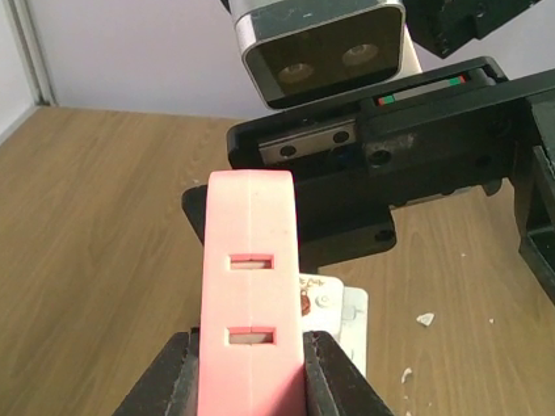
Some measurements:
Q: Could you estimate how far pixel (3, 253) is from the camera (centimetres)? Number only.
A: 55.4
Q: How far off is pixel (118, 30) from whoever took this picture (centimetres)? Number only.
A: 76.9
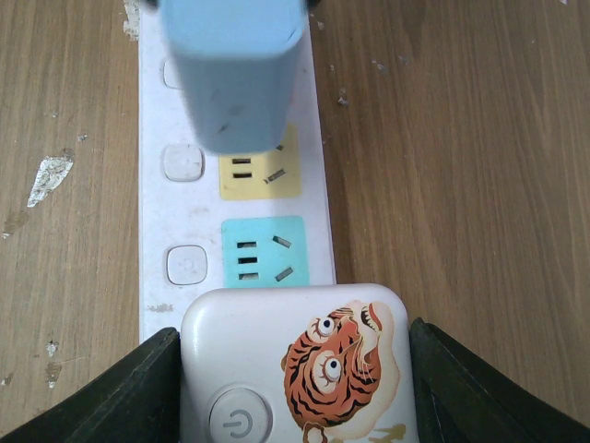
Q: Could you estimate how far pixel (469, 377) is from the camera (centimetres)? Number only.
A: 6.4
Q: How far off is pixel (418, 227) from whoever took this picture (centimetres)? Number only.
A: 19.0
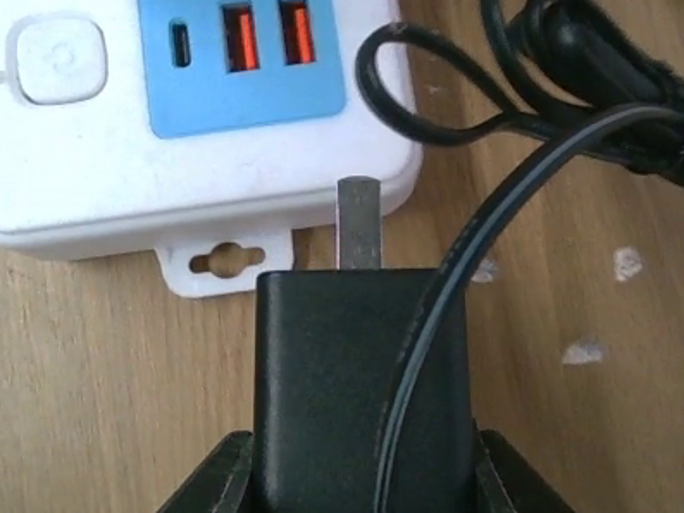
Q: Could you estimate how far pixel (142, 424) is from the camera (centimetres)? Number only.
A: 13.9
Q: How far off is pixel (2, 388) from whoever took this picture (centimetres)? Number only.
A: 14.0
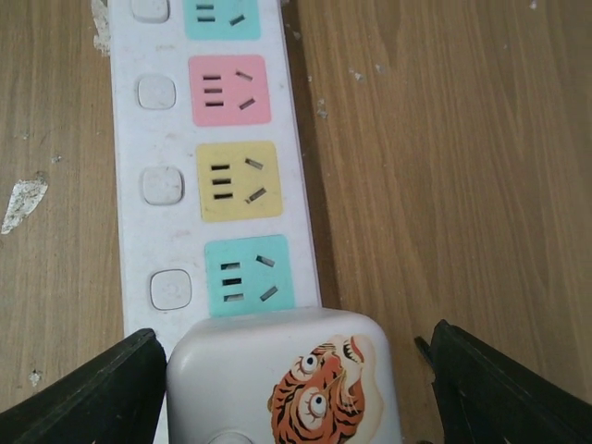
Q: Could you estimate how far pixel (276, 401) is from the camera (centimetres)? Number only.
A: 8.4
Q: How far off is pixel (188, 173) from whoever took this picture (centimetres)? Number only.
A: 14.9
